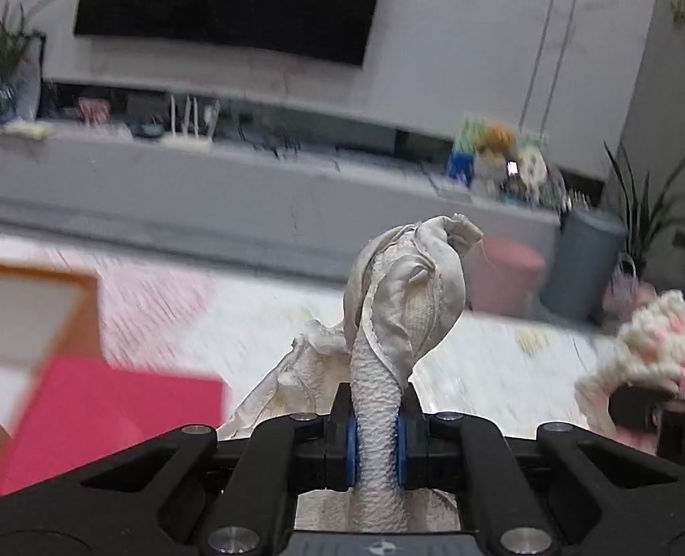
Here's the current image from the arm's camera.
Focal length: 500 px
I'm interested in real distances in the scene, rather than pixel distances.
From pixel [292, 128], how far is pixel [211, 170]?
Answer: 1.3 ft
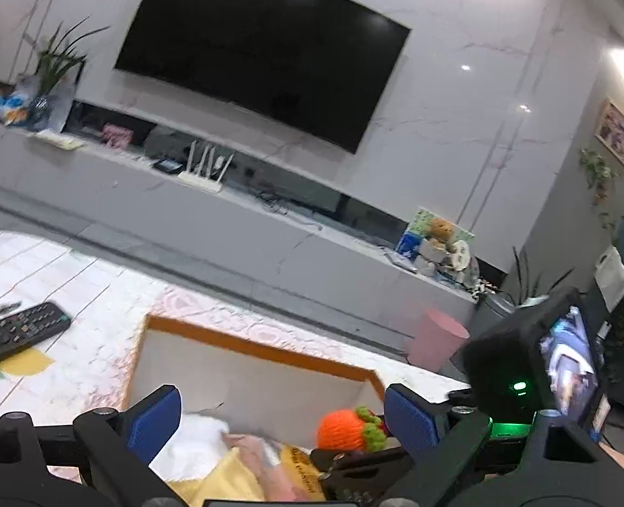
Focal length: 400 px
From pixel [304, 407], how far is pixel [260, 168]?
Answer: 5.5 ft
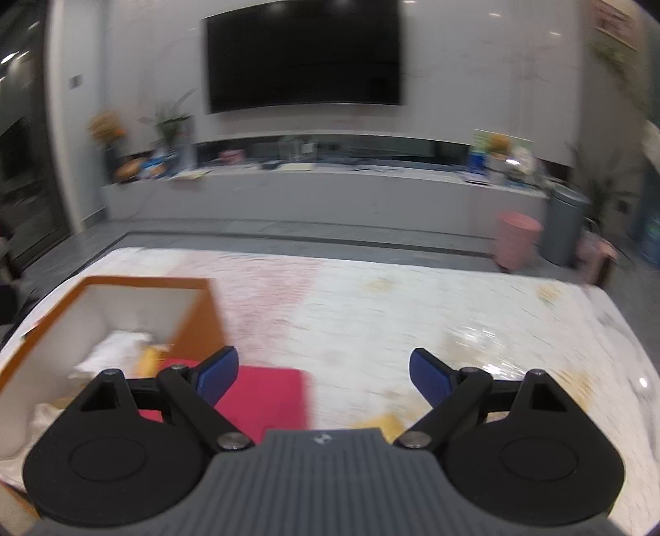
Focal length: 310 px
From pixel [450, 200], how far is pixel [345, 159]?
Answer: 2.2 ft
